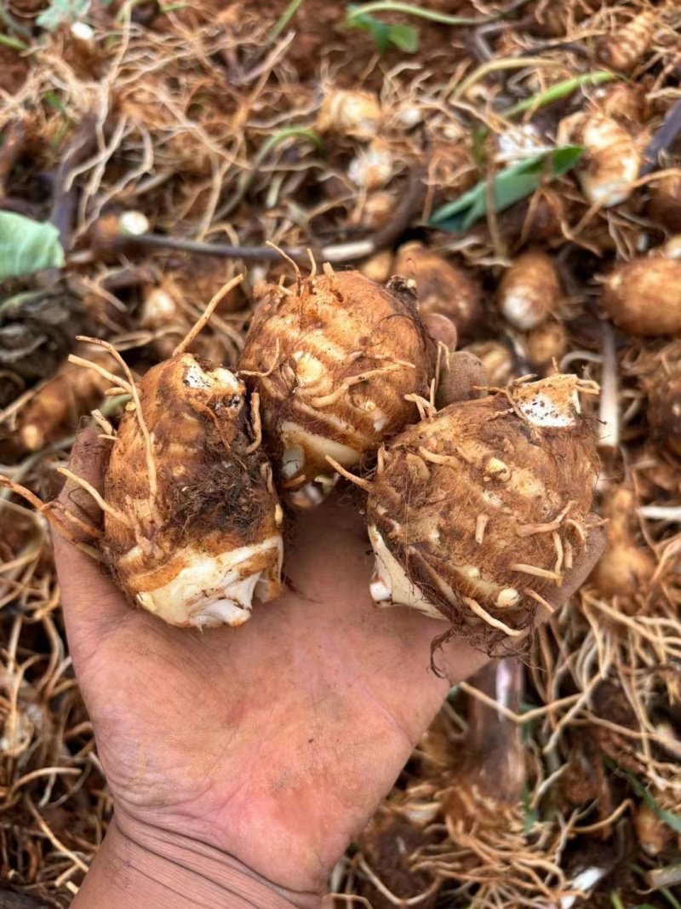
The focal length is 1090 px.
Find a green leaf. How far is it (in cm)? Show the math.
Position in the image: (506, 187)
Edge pixels: (431, 226), (583, 149)
Size in pixels = √((583 − 431)² + (226 − 149)²) = 170 px
True size ≈ 6.2 cm
Depth = focal length × true size / size in pixels = 1090 × 6.2 / 170 = 39.8 cm
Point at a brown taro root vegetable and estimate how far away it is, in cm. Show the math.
Position in the image: (485, 507)
Edge pixels: (420, 608), (569, 376)
Size in pixels = √((569 − 420)² + (608 − 376)²) = 276 px
True size ≈ 7.3 cm
Depth = focal length × true size / size in pixels = 1090 × 7.3 / 276 = 28.8 cm
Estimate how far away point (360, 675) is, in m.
0.332
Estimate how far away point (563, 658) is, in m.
0.384
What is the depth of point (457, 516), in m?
0.286
